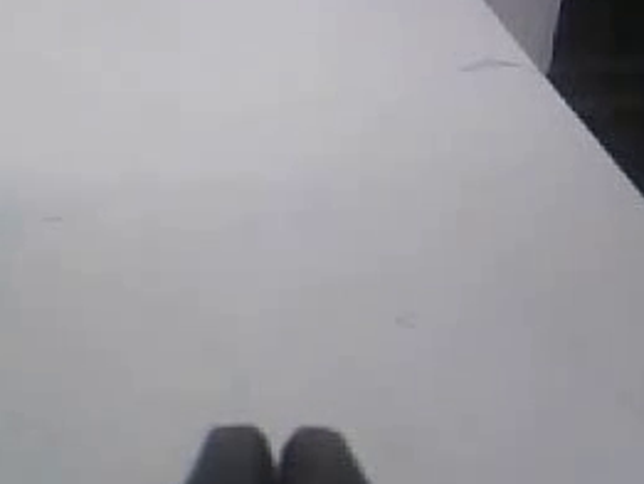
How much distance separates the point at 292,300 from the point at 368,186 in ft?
0.27

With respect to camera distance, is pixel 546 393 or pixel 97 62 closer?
pixel 546 393

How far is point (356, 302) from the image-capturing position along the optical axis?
0.43 meters

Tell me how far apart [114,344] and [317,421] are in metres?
0.07

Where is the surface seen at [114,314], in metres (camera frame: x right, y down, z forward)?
(-0.070, 0.025, 0.410)

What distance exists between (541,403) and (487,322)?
41 mm

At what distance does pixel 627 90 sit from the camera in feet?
6.30

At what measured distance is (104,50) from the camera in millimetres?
570

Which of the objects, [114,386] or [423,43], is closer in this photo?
[114,386]

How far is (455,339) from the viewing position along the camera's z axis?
1.358 ft

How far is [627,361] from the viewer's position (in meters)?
0.41

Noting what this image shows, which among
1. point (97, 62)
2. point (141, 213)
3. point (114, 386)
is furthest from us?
point (97, 62)

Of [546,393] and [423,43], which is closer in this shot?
[546,393]

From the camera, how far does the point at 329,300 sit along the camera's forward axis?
0.43m

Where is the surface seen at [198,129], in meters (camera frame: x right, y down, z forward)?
(-0.053, -0.048, 0.516)

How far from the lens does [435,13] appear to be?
2.078 feet

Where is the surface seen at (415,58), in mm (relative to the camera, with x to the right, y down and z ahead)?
(45, -89, 589)

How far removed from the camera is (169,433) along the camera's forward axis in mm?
367

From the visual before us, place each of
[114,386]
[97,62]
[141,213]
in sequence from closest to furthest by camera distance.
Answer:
[114,386] < [141,213] < [97,62]

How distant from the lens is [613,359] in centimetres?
41.2

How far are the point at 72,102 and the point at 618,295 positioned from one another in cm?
24.5

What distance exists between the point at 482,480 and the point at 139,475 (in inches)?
3.93

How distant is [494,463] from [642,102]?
1658mm
